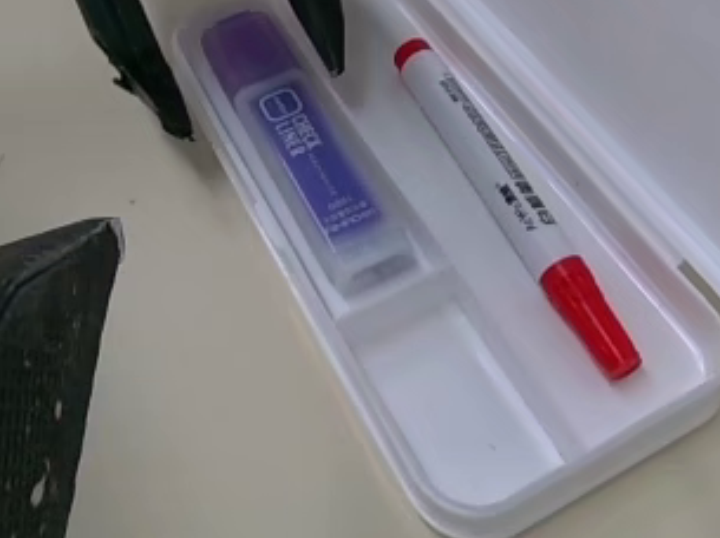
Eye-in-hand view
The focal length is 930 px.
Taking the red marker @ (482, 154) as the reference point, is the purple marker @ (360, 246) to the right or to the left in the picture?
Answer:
Left.
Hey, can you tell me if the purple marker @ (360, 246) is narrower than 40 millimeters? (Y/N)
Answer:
Y.
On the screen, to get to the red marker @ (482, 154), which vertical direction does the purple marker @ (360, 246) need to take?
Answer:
Up.
